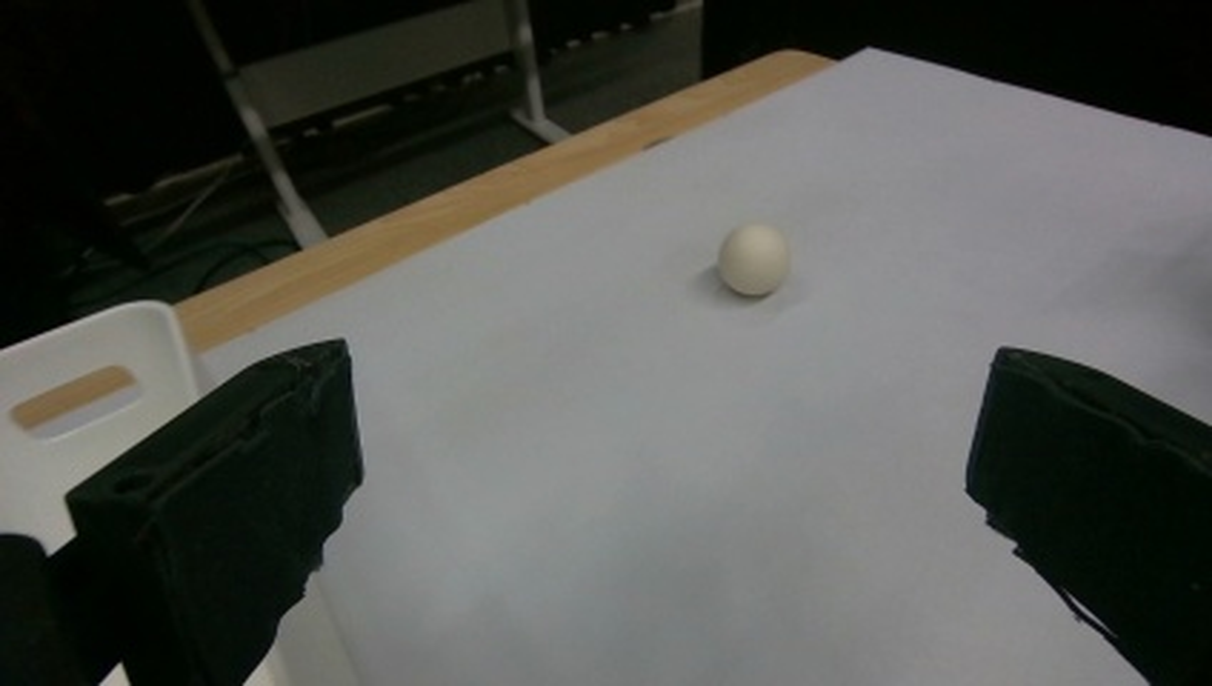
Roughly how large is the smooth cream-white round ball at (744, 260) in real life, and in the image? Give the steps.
Actual size ≈ 3.7 cm
Opposite edges: (718, 260), (787, 260)
Apparent size = 787 − 718 = 69 px
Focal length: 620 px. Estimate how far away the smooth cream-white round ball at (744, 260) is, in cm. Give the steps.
Distance = focal length × actual size ÷ apparent size = 620 × 3.7 ÷ 69 = 33.2 cm
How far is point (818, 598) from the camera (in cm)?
23.4
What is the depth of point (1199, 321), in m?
0.319
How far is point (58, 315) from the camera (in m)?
1.427
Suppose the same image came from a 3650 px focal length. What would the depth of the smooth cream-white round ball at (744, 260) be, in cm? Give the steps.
Distance = focal length × actual size ÷ apparent size = 3650 × 3.7 ÷ 69 = 195.7 cm
